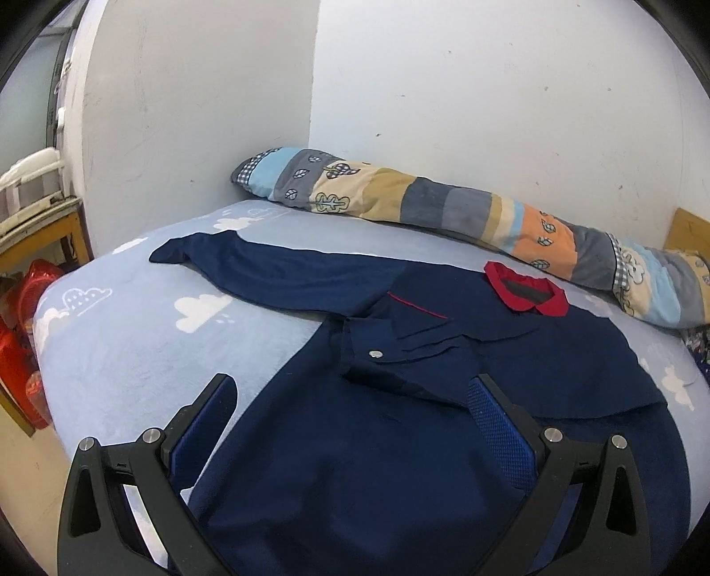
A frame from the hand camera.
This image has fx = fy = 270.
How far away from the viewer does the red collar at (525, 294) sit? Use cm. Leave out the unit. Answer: 41.4
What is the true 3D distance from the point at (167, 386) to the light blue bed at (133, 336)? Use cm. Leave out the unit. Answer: 11.6
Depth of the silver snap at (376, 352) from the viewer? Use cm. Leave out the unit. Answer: 28.2
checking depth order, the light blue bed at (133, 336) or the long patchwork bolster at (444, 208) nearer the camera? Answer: light blue bed
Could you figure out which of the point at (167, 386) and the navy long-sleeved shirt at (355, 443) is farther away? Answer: point at (167, 386)
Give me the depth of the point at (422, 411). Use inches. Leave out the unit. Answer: 8.8
